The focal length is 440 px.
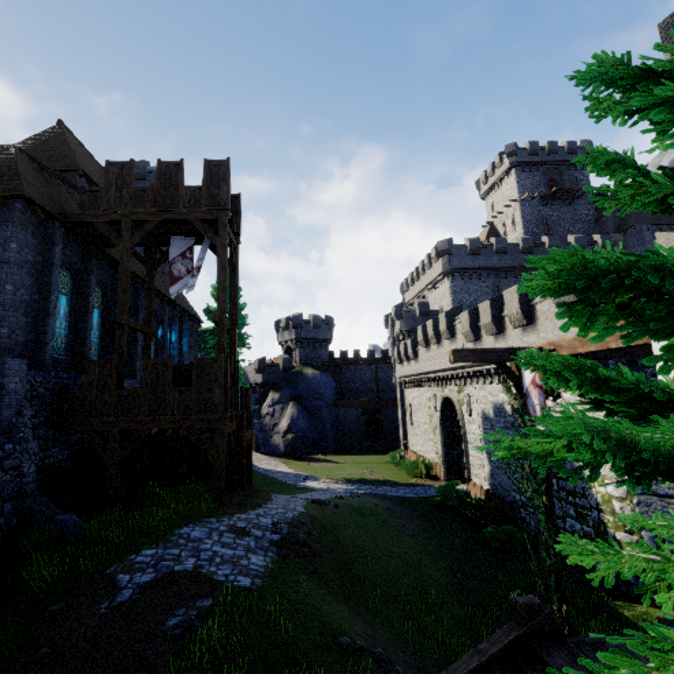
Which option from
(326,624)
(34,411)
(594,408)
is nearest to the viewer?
(594,408)

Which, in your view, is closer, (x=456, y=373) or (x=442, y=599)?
(x=442, y=599)

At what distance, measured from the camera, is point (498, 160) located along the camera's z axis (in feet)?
200

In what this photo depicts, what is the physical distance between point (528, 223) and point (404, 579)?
2106 inches

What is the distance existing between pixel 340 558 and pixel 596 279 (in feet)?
46.5

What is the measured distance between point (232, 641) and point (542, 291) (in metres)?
8.44

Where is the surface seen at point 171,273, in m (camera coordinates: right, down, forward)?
(-7.51, -2.88, 18.97)

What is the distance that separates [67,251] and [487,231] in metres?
58.9

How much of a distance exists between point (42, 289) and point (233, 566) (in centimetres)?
1245

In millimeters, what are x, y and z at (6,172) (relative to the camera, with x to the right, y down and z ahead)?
(-12257, -6078, 14770)

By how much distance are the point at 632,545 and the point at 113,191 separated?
18572mm

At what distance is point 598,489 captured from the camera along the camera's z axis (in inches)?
693

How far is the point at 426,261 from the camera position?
5569cm

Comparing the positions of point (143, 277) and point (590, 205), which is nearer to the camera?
point (143, 277)

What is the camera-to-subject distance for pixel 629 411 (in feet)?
10.7

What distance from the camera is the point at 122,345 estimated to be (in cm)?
1596

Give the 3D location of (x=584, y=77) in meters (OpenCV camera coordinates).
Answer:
(1.78, -1.89, 3.18)

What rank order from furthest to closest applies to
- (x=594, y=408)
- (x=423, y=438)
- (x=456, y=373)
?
(x=423, y=438)
(x=456, y=373)
(x=594, y=408)

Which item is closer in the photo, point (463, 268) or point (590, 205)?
point (463, 268)

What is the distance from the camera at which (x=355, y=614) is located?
448 inches

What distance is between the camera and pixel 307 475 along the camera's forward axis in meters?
38.6

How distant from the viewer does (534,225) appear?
191 feet

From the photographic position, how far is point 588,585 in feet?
55.9
